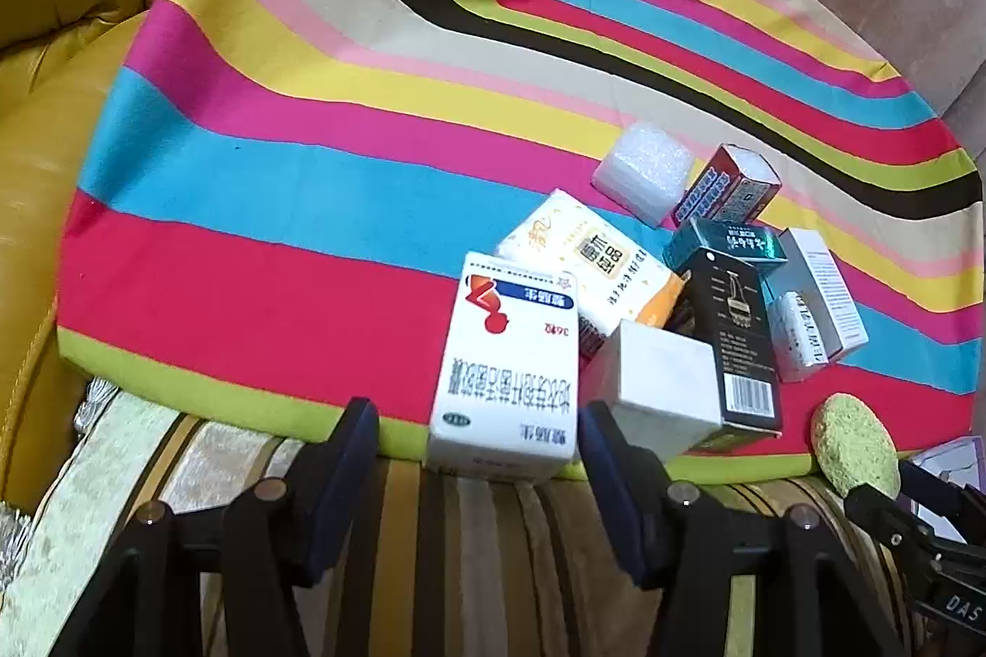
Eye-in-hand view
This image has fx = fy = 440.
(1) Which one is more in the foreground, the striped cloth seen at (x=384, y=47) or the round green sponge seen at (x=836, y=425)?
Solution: round green sponge
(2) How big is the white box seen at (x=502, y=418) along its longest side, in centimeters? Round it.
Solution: 7
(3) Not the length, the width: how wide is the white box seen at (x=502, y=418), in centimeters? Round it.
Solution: 4
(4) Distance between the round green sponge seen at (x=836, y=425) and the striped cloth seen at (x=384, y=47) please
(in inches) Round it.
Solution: 14
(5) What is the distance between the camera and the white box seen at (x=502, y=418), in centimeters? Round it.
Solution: 12
